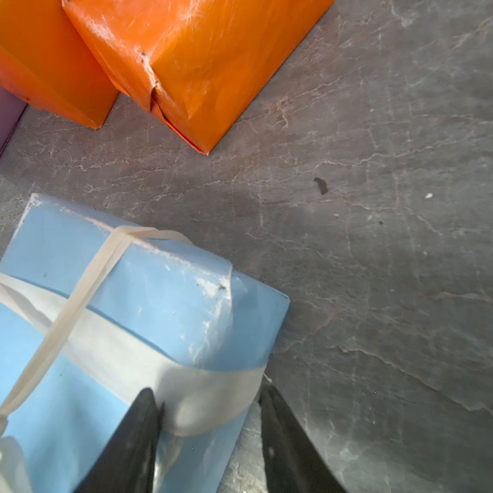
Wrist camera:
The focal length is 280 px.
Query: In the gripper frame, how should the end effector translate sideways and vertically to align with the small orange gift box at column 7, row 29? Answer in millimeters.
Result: Left by 140 mm, up by 122 mm
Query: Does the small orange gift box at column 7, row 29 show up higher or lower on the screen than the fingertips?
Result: Higher
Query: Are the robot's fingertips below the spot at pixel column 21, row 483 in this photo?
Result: No
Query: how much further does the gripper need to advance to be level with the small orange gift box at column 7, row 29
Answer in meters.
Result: 0.170 m
